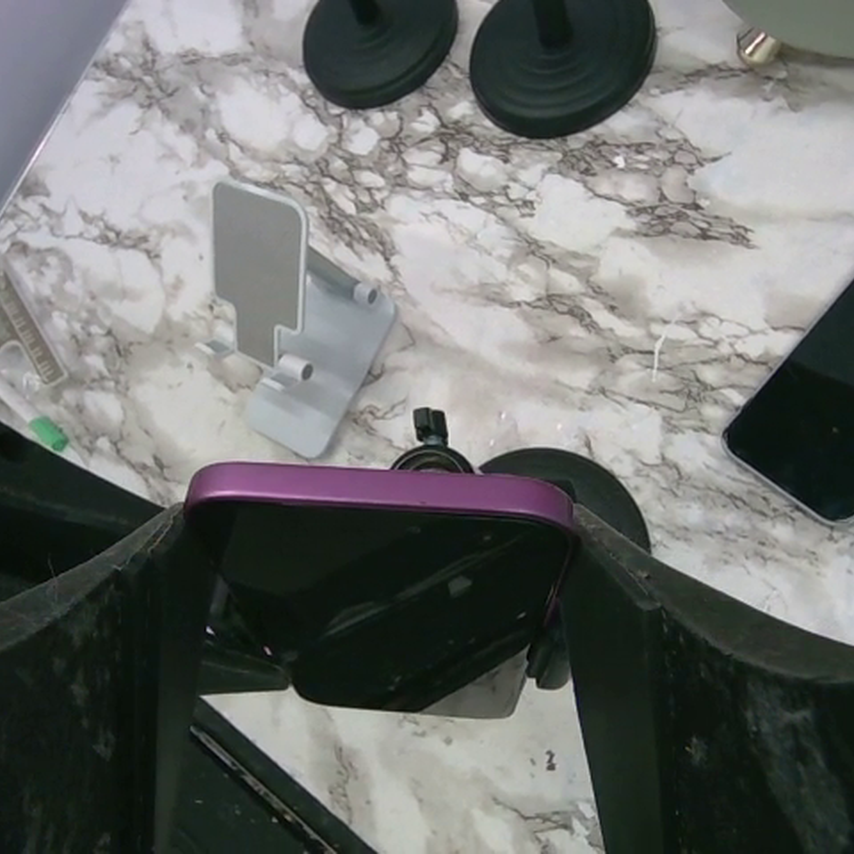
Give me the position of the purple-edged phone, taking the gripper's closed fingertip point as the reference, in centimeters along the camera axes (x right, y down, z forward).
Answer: [0.2, 1.3, -0.4]
